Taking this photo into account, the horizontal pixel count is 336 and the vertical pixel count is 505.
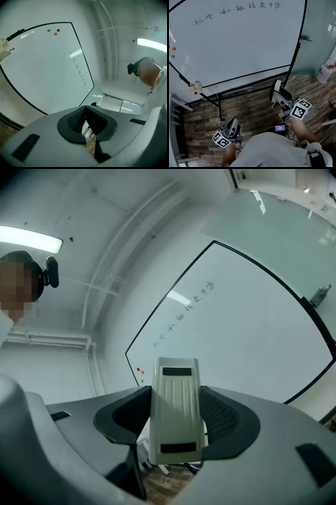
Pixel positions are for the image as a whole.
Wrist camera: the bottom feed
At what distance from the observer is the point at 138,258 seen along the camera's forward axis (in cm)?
166.4

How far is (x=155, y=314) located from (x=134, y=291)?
3.739 feet

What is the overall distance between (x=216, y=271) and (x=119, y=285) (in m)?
2.242

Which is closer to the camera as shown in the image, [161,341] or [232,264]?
[232,264]

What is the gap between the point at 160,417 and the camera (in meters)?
0.078

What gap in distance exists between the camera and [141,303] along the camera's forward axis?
141.6 centimetres

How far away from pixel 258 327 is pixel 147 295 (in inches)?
52.39

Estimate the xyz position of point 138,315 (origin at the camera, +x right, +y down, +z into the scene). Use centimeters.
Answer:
(-43.1, -31.1, 142.5)

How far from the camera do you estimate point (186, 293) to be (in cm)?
55.4

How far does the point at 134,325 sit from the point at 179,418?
1502mm

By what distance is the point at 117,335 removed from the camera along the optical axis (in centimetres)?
182.6

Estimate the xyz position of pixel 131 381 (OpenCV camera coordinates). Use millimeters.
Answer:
(-575, 694, 1437)

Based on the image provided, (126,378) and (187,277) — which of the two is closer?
(187,277)

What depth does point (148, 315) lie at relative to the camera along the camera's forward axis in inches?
50.68

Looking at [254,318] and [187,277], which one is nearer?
[254,318]

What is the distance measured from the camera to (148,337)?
761 mm

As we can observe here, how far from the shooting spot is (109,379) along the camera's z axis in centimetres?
195.5
